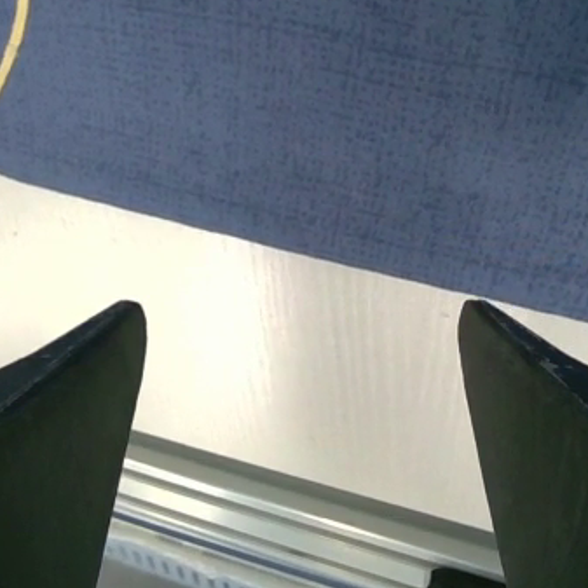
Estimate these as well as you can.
- the cloth @ (494, 46) offset from gripper (L/R): right: 5.1 cm
- TCP to the cloth @ (494, 46) along tool axis: 7.0 cm
